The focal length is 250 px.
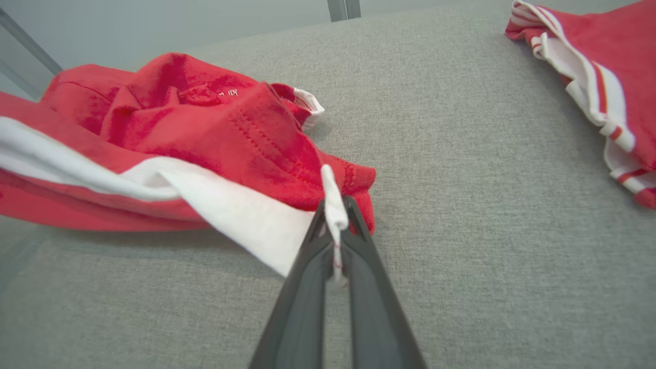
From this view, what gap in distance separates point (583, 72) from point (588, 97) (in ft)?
0.067

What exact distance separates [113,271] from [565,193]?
0.947 feet

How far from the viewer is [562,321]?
0.106m

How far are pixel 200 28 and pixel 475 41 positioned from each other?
626 mm

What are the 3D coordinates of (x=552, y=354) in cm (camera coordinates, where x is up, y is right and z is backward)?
(-7.2, 9.6, -10.1)

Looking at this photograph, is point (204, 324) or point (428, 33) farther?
point (428, 33)

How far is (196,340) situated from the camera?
13.2 cm

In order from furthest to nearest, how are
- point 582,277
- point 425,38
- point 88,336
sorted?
1. point 425,38
2. point 88,336
3. point 582,277

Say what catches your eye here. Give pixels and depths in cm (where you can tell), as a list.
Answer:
- cushion (594, 67): 13.8 cm
- garment (195, 118)

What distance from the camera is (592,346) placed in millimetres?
99

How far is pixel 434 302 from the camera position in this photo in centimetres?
12.0

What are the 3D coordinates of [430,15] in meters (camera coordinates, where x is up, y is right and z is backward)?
(0.184, 0.113, -0.267)

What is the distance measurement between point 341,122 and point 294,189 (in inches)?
3.40

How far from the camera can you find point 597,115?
126 mm

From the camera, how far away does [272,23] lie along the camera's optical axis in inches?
22.35

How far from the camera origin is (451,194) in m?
0.145

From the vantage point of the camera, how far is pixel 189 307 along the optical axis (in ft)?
0.469

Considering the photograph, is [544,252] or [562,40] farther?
[562,40]
